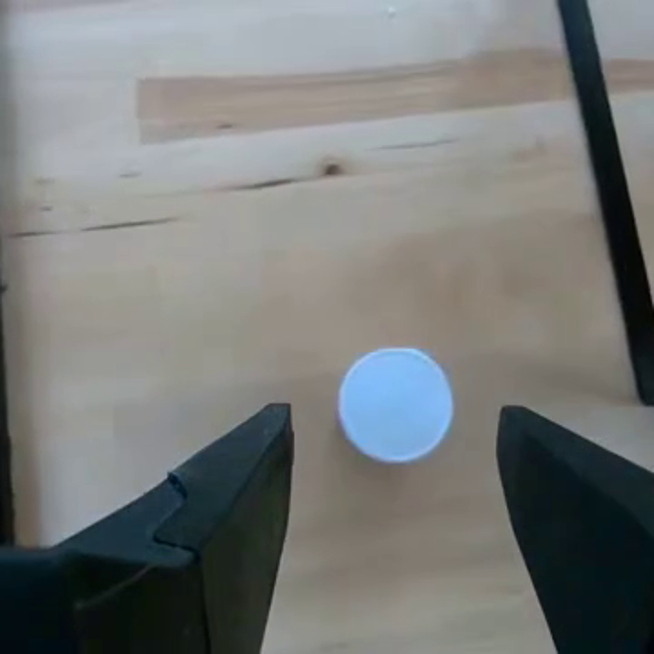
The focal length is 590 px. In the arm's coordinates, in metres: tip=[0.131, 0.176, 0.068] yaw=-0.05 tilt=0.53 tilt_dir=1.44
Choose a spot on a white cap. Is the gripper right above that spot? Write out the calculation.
White cap: at (395, 402)
Going straight down, the gripper lands at: (393, 435)
Error right in the image ≈ 0.001 m
Error up in the image ≈ 0.008 m
Image right, in the arm's axes = (cos(yaw), sin(yaw)) = (cos(-0.05), sin(-0.05)) = (0.999, -0.050)
Image up, in the arm's axes = (-sin(yaw), cos(yaw)) = (0.050, 0.999)
Move = error right × image right + error up × image up = 0.001 × (0.999, -0.050) + 0.008 × (0.050, 0.999) = (0.001, 0.008) m
Goal = tip + move = (0.131, 0.176) + (0.001, 0.008) = (0.132, 0.184) m
Distance to move = √(0.001² + 0.008²) = 0.008 m
Lined up (within 0.02 m)? 0.008 < 0.02, so yes
